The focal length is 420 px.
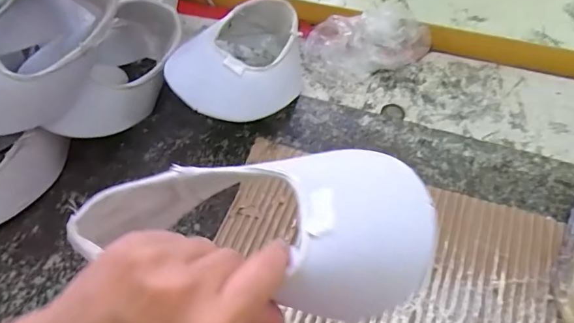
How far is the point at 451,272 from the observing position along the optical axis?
324 mm

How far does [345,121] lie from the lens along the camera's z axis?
0.42m

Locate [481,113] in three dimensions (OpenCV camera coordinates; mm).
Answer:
(201, -50, 430)

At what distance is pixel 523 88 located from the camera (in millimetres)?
440

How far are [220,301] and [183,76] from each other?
0.27m

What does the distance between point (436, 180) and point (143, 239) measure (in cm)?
27.0

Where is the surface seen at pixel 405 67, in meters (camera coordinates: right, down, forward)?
(0.135, -0.107, 0.476)

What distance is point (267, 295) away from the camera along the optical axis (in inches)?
7.40

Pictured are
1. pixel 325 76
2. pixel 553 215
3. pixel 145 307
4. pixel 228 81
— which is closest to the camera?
pixel 145 307

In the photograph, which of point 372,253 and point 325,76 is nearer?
point 372,253

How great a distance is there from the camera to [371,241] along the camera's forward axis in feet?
0.70

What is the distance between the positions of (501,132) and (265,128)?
23.7 centimetres

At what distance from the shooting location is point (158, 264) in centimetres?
17.0

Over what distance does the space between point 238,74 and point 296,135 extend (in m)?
0.08

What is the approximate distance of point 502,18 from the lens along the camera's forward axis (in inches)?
18.66

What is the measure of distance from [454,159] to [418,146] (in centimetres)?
3.4

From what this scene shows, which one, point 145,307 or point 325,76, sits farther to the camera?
point 325,76

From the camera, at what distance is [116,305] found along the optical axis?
164mm

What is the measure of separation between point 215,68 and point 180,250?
25.6 centimetres

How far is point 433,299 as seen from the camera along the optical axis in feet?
1.04

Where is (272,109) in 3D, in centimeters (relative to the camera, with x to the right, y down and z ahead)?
(-1.4, -5.2, 42.1)

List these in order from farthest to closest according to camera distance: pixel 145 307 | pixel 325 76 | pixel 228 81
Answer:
pixel 325 76
pixel 228 81
pixel 145 307

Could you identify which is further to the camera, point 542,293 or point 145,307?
point 542,293
